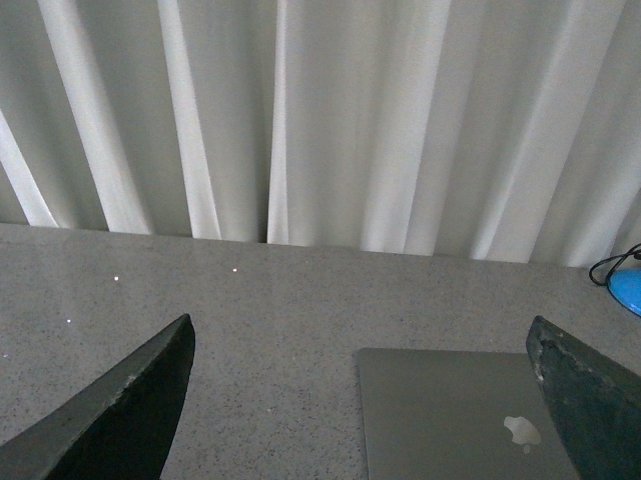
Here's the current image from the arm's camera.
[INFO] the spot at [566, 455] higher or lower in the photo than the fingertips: lower
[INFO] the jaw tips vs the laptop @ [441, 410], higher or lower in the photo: higher
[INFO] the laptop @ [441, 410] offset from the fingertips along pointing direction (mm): 189
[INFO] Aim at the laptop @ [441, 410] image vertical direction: down
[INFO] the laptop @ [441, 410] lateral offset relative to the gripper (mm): right 115
